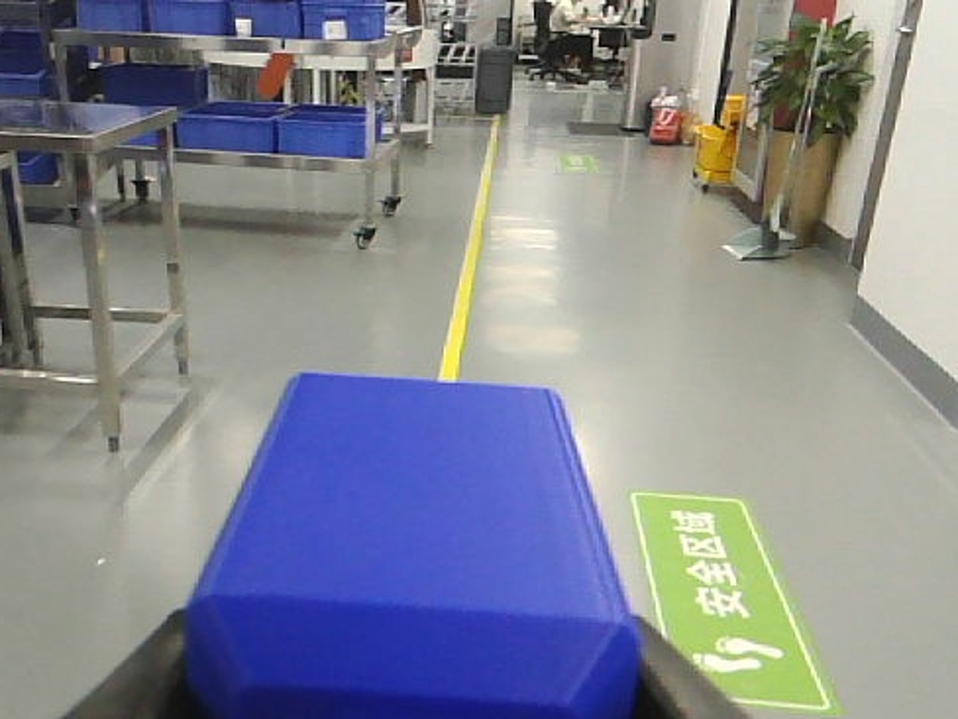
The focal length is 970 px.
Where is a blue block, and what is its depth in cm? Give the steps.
Location: (409, 617)
Opposite edges: (187, 658), (634, 633)
Size in the image = √((634 − 187)² + (658 − 633)²) = 448 px
Actual size ≈ 4.4 cm
Depth = focal length × actual size ÷ size in the image = 970 × 4.4 ÷ 448 = 9.5 cm
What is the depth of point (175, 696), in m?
0.092
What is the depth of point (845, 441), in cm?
265.9
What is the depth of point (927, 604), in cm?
195.3
